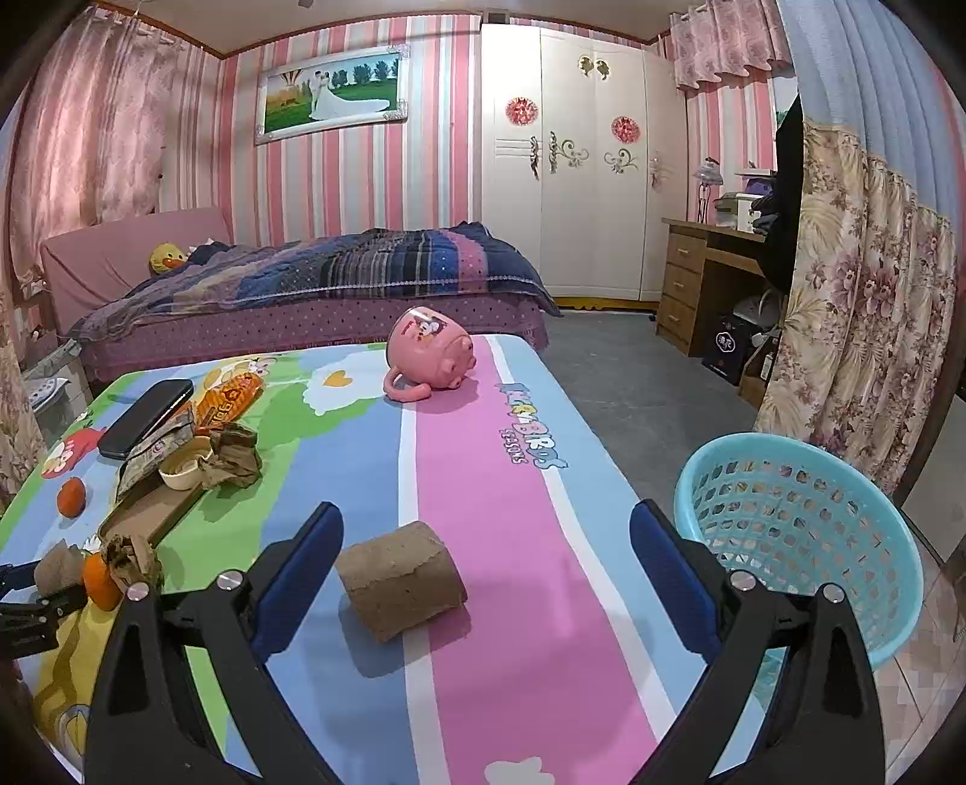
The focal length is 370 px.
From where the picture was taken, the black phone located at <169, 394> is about 345 mm away.
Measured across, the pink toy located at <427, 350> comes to 91 mm.
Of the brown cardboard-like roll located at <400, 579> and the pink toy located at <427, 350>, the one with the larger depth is the pink toy.
